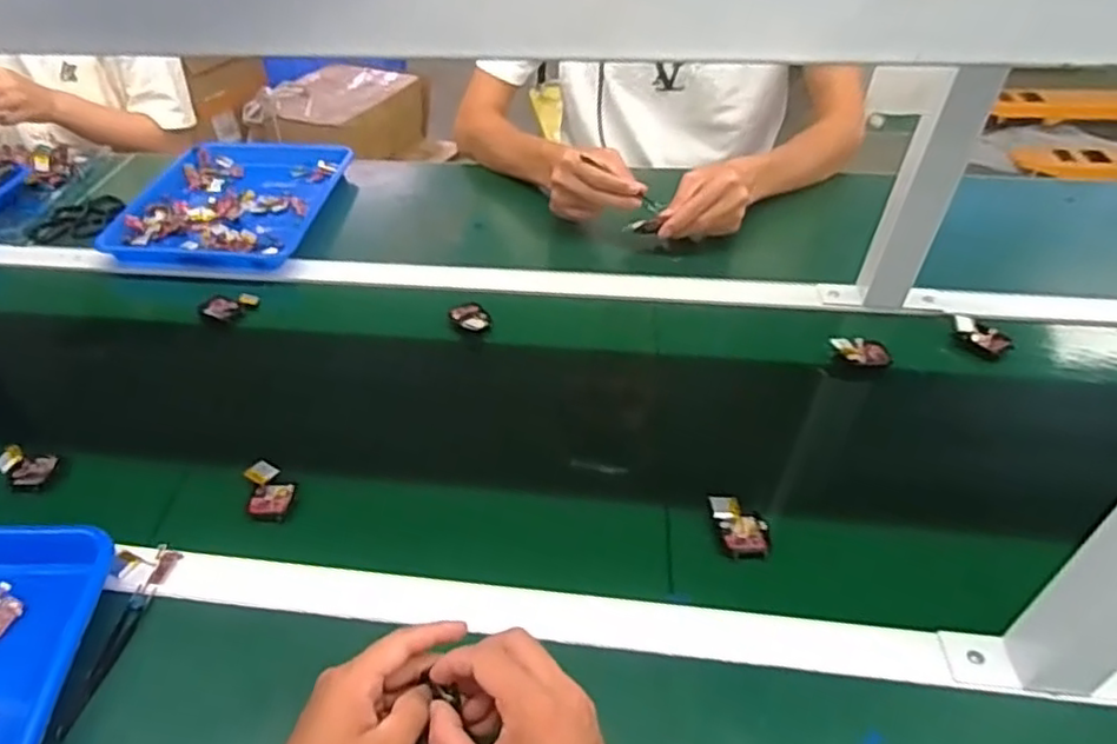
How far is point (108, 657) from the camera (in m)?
0.524
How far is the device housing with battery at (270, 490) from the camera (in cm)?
63.0
